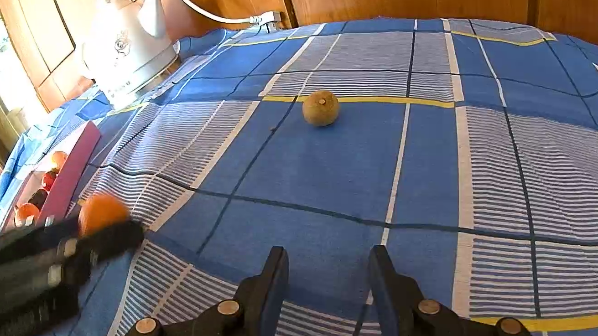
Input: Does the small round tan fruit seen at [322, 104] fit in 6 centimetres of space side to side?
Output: yep
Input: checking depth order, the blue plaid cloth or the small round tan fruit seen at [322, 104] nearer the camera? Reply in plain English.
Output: Of the blue plaid cloth and the small round tan fruit seen at [322, 104], the lower depth value goes to the blue plaid cloth.
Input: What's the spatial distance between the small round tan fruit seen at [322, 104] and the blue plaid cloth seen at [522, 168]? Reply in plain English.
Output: The small round tan fruit seen at [322, 104] and the blue plaid cloth seen at [522, 168] are 13.7 centimetres apart.
